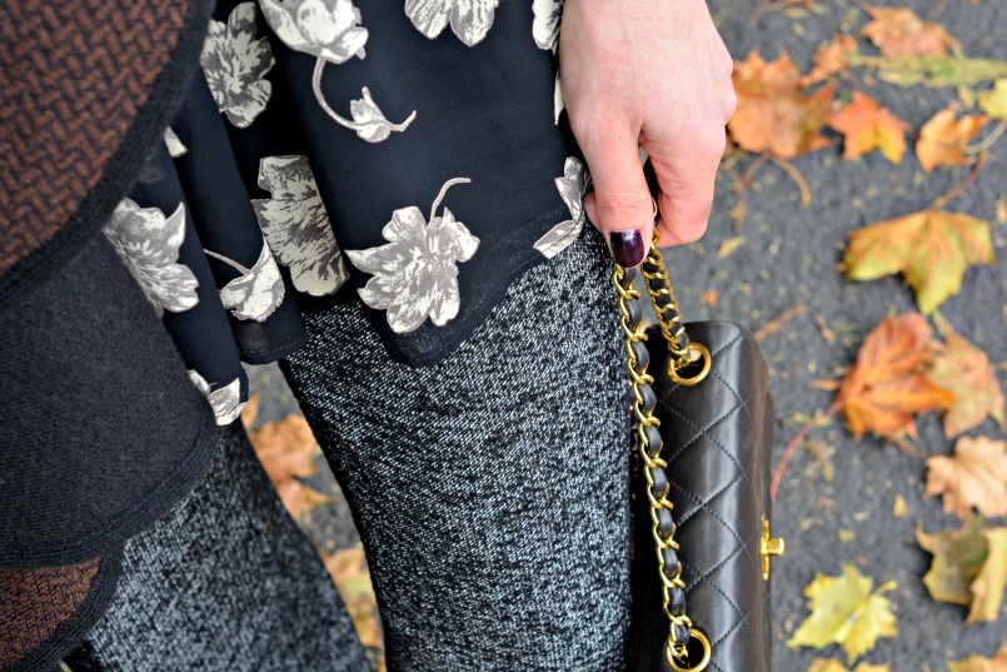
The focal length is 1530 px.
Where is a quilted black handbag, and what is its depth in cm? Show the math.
Position in the image: (699, 482)
Endpoints: (654, 245), (711, 666)
Size in the image = √((711 - 654)² + (666 - 245)²) = 425 px
Real size ≈ 23.0 cm
Depth = focal length × real size / size in the image = 1530 × 23.0 / 425 = 82.8 cm
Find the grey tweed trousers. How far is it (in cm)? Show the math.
Position in the image: (490, 474)
Endpoints: (509, 290), (509, 670)
Size in the image = 670 - 290 = 380 px
Real size ≈ 19.2 cm
Depth = focal length × real size / size in the image = 1530 × 19.2 / 380 = 77.3 cm
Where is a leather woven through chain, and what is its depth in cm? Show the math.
Position in the image: (651, 433)
Endpoints: (651, 249), (677, 666)
Size in the image = √((677 - 651)² + (666 - 249)²) = 418 px
Real size ≈ 22.1 cm
Depth = focal length × real size / size in the image = 1530 × 22.1 / 418 = 80.9 cm
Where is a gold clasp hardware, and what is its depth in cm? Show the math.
Position in the image: (769, 548)
Endpoints: (768, 521), (768, 580)
Size in the image = 580 - 521 = 59 px
Real size ≈ 3.4 cm
Depth = focal length × real size / size in the image = 1530 × 3.4 / 59 = 88.2 cm
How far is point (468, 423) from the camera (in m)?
0.74
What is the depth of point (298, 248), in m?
0.70
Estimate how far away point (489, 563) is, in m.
0.79
